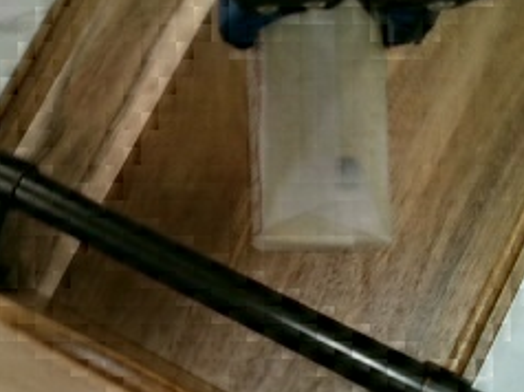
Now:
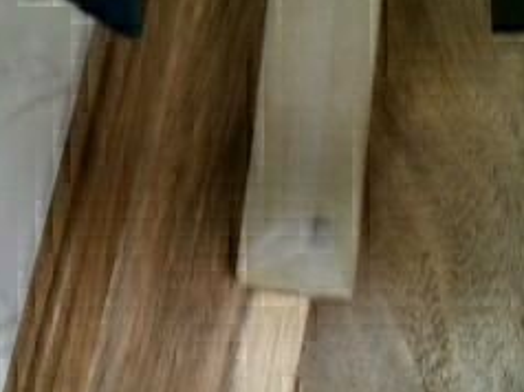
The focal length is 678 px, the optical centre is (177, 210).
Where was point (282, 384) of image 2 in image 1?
[174, 58]
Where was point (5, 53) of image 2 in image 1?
out of view
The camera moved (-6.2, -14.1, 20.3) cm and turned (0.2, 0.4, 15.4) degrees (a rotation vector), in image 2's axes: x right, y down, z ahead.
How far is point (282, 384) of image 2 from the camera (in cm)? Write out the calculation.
Same point in image 1: (174, 58)
Lens distortion: small
Corrected for the turn = (174, 58) rotated by (-0.2, -0.4, -15.4) degrees = (129, 67)
Disparity in y = 67 − 384 = -317 px
Pixels from centre = 67 − 210 = -143 px
Depth = (focal length × move down − pixels from centre × move ahead) ÷ disparity = (678 × (-14.1) − (-143) × 20.3) ÷ (-317) = (-9559.8 − (-2902.9)) ÷ (-317) = -6656.9 ÷ (-317) = 21.0 cm
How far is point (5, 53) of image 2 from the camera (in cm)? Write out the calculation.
Same point in image 1: out of view, so can't triangulate
Depth ≈ 25.9 cm
